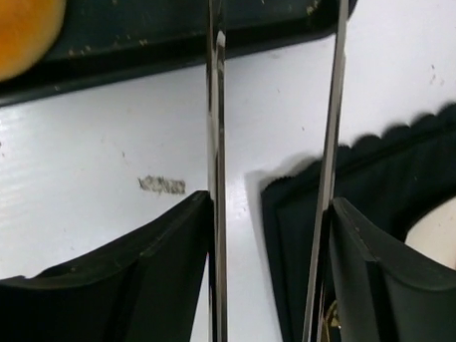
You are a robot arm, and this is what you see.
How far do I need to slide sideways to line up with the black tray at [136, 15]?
3.1 in to the left to line up with the black tray at [136, 15].
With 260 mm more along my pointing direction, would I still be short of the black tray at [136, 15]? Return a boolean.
False
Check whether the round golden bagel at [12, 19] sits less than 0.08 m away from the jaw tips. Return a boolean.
False
